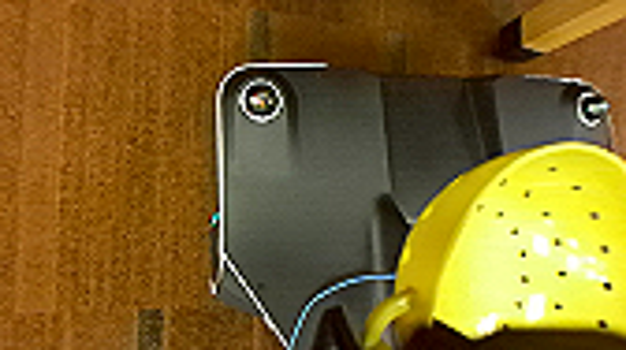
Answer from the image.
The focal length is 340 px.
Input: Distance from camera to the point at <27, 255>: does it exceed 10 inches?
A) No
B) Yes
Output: B
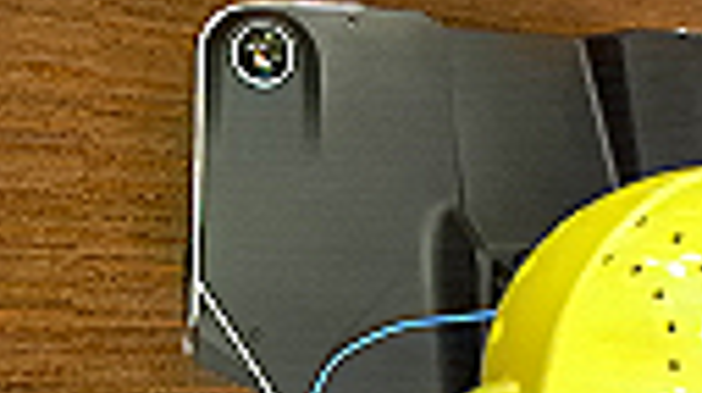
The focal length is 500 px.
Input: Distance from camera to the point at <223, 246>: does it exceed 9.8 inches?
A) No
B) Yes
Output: B
